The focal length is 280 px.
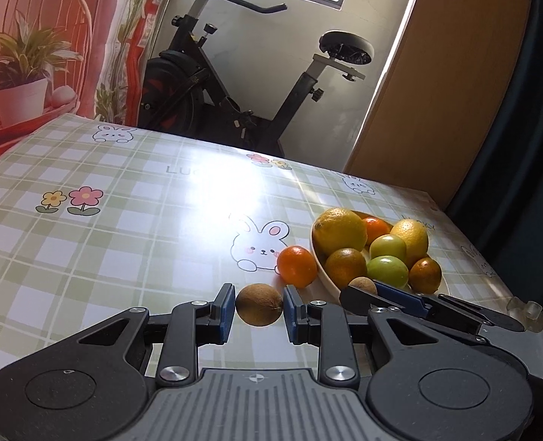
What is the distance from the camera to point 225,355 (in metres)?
0.181

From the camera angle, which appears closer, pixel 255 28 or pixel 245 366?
pixel 245 366

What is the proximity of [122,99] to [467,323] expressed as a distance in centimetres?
112.7

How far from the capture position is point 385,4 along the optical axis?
89.4cm

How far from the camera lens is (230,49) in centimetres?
119.0

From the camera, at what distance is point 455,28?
1.472 feet

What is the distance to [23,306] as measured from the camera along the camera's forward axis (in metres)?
0.140

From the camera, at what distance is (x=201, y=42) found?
3.111 feet

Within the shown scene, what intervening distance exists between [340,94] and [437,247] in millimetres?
1048

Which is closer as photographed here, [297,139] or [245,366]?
[245,366]

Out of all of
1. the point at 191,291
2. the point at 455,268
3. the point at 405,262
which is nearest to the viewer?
the point at 191,291

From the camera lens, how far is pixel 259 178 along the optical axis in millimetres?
411

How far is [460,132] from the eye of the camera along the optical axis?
0.569 m

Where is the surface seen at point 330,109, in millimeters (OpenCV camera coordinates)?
(296, -547, 1295)

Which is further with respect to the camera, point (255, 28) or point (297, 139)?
point (297, 139)

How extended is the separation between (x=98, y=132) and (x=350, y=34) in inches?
29.91

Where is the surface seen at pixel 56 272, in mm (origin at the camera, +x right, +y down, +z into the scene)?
(-173, 42, 176)

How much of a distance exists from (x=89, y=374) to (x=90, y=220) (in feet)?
0.758

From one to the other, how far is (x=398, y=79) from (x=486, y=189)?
1.164 ft

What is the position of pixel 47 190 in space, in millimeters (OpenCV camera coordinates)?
(-249, -35, 240)

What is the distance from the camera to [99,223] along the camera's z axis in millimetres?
236

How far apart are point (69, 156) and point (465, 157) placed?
835 millimetres

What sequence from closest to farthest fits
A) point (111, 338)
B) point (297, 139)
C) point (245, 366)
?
point (111, 338) < point (245, 366) < point (297, 139)
